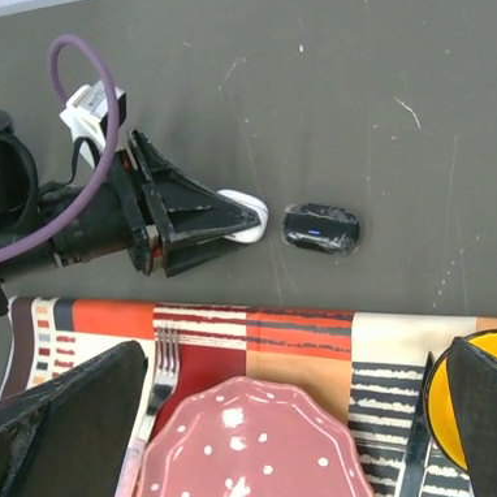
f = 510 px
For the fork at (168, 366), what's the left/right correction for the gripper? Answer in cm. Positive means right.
-12.0
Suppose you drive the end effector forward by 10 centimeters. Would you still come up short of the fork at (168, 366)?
yes
